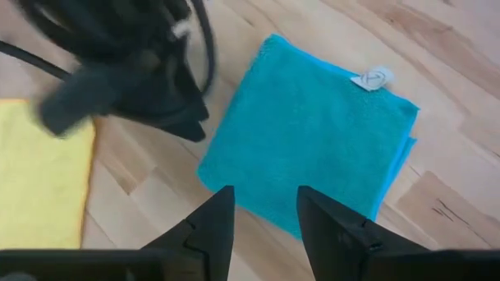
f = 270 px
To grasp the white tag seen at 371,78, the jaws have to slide right.
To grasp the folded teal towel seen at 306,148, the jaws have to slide right.
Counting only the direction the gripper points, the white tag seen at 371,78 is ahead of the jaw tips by 6.3 inches.
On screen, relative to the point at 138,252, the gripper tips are higher.
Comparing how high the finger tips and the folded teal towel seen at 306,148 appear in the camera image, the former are lower.
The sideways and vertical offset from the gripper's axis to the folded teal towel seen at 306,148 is 2.0 inches right and 1.2 inches down.
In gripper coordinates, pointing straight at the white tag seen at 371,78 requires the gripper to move up.
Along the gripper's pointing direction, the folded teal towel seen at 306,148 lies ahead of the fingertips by 5.4 inches.
